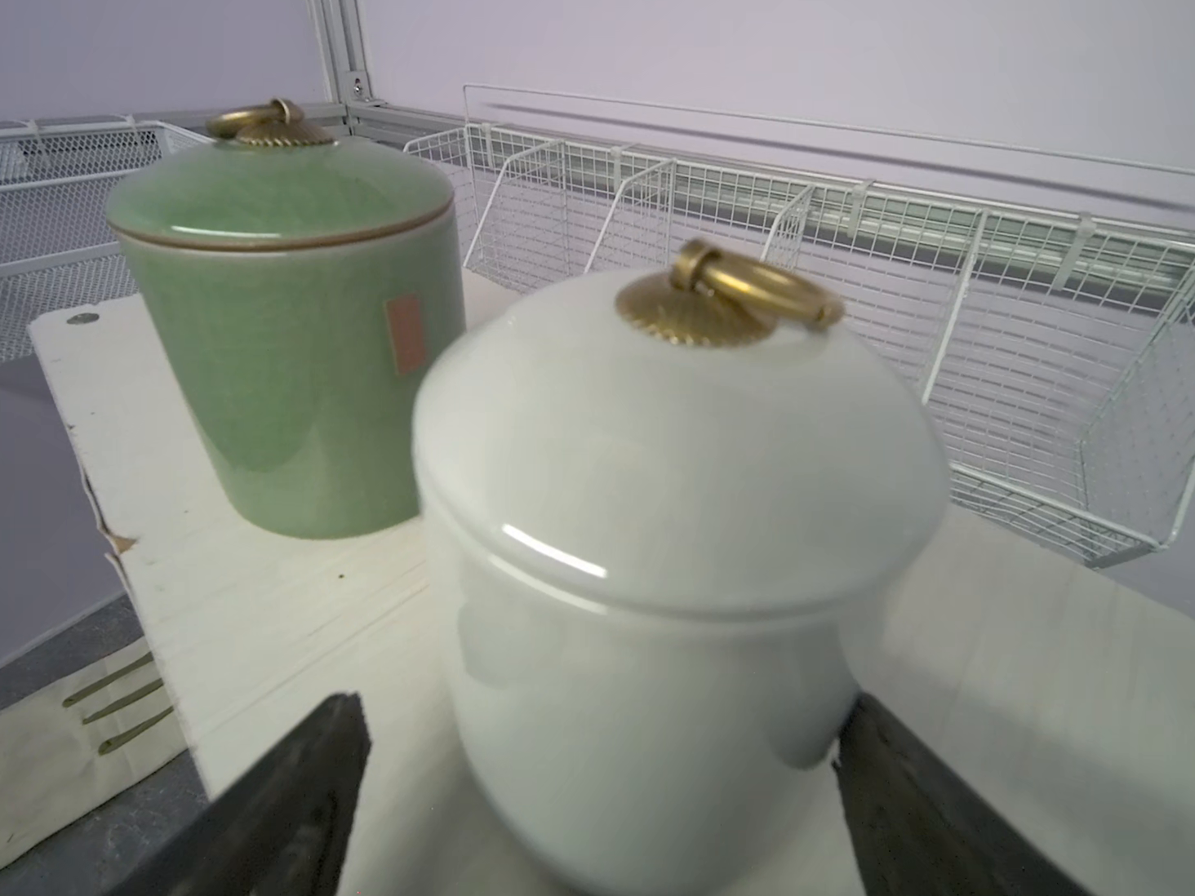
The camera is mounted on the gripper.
How wide must the gripper open to fit around the glossy green ceramic canister, in cm?
7.5 centimetres.
How far does the camera sit from the glossy green ceramic canister, in cm?
11.4 centimetres.
